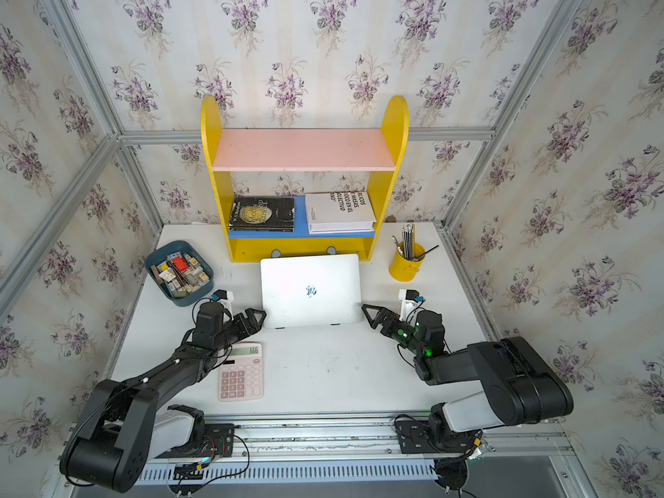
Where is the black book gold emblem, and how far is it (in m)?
(248, 213), 1.042 m
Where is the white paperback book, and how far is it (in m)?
(325, 213), 1.011 m
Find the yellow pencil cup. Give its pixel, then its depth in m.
(403, 269), 1.001 m
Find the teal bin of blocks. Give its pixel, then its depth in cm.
(179, 270), 104.4 cm
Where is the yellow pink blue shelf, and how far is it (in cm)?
(228, 151), 85.2 cm
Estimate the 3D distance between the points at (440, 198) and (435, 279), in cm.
34.9
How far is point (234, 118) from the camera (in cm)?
95.9
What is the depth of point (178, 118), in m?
0.95
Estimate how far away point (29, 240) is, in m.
0.65
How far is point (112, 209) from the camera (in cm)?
96.9
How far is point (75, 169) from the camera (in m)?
0.80
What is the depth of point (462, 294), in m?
1.03
